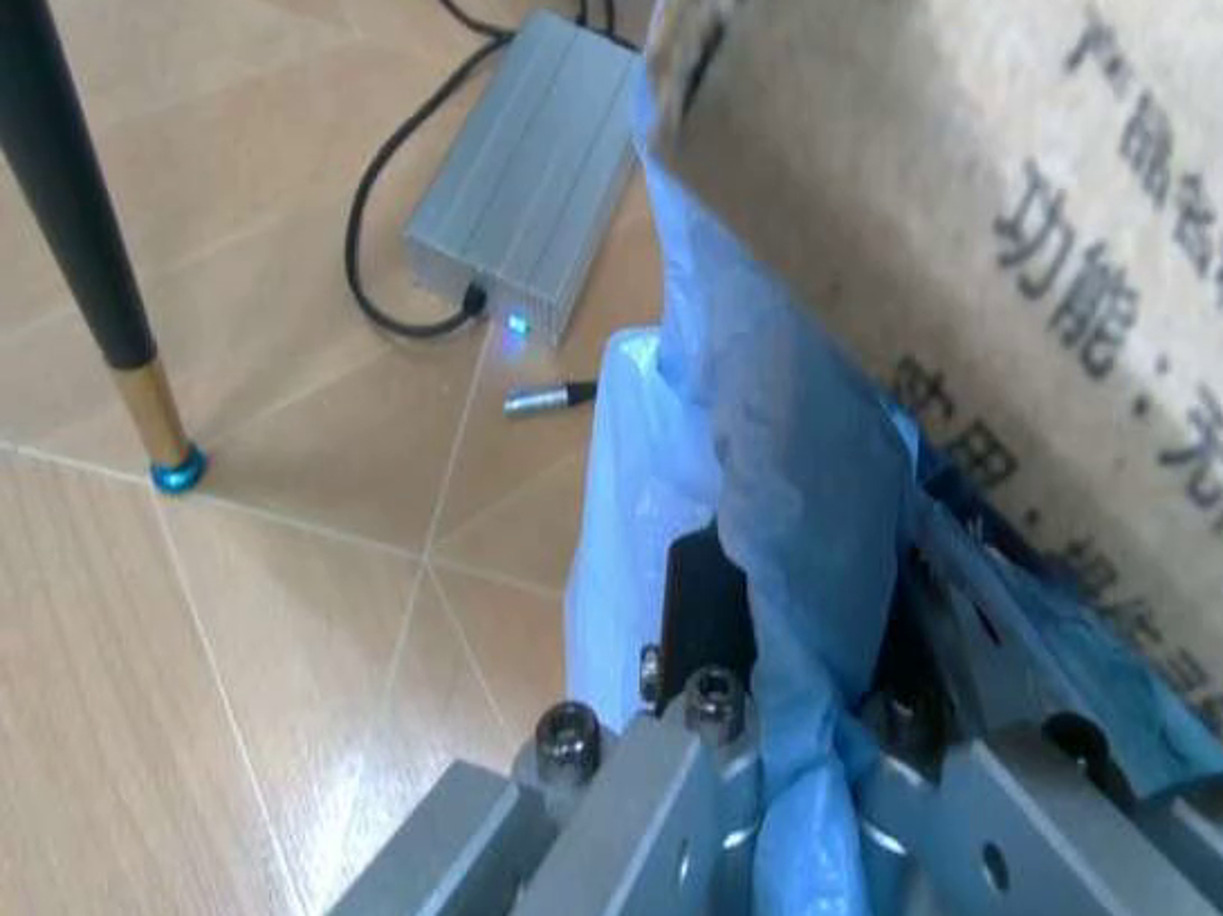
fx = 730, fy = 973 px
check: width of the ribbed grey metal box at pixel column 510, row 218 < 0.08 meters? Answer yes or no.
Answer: No.
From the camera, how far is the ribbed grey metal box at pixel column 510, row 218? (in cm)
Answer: About 60.3 centimeters.
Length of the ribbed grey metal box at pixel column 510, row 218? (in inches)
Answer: About 9.5 inches.
